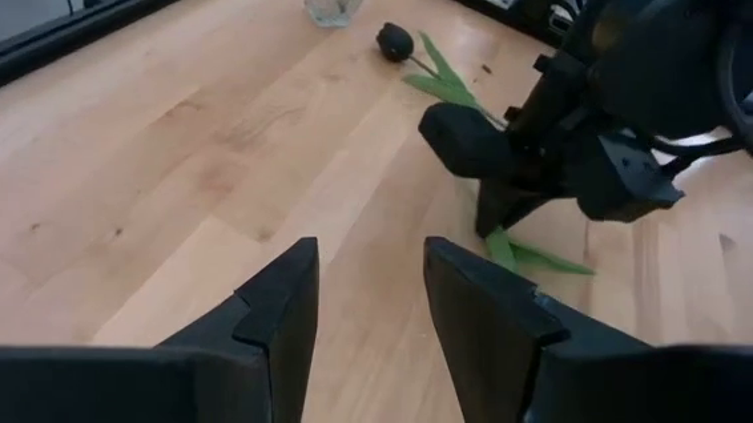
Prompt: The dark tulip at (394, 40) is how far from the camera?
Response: 0.493 metres.

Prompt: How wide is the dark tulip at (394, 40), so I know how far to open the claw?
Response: 0.040 metres.

